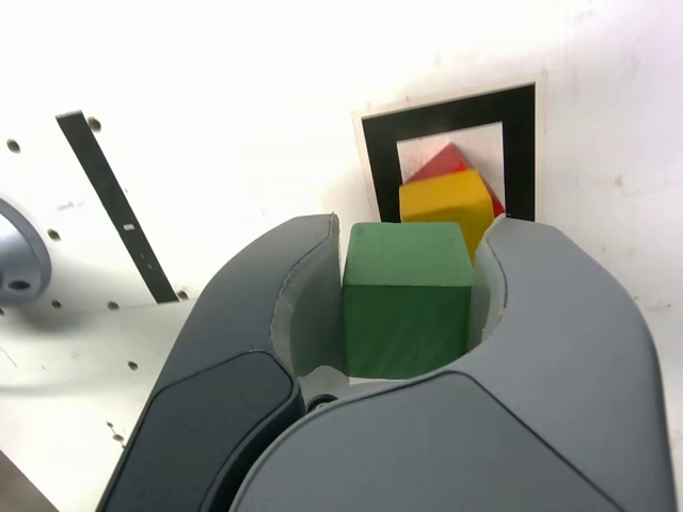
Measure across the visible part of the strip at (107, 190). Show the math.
Real span: about 14.9 cm
Edge pixels: (67, 113), (166, 302)
Span in the image = sqrt((166 - 67)^2 + (302 - 113)^2) = 213 px
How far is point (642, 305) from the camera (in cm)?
29.1
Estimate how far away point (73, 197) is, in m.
0.29
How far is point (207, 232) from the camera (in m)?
0.30
